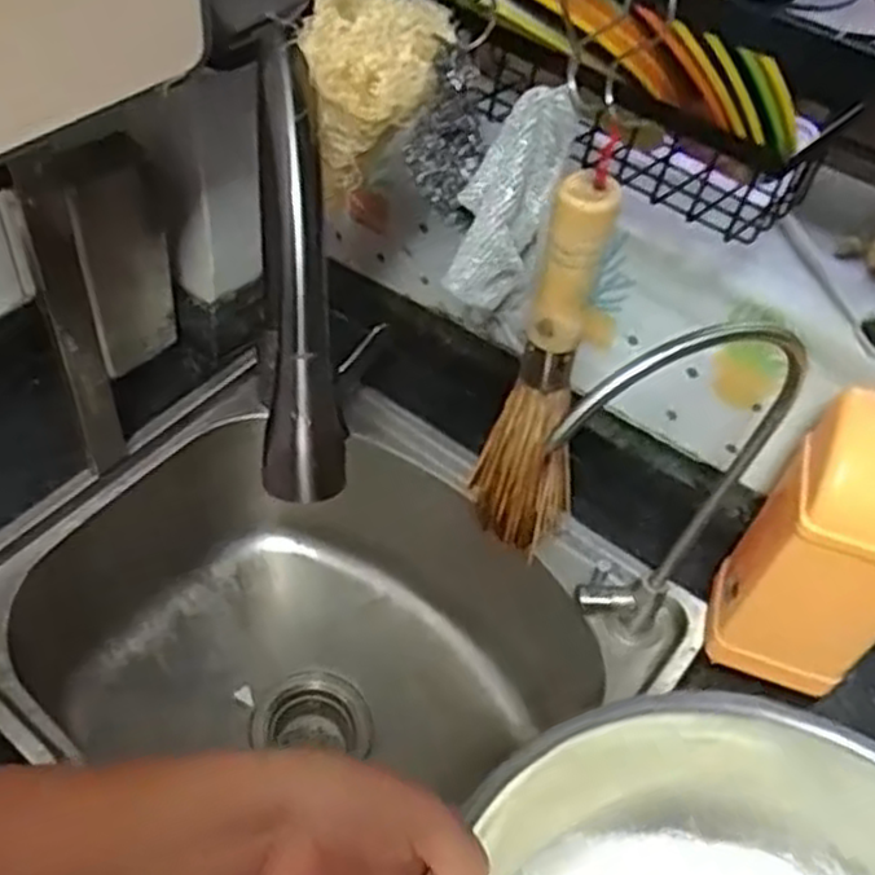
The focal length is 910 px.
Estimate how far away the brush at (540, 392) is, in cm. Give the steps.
Opposite edges: (609, 156), (498, 540)
Physical span across the view ≈ 21.7 cm
Span in pixels = √((609 - 498)² + (540 - 156)²) = 400 px
Depth = focal length · physical span / span in pixels = 910 · 21.7 / 400 = 49.4 cm
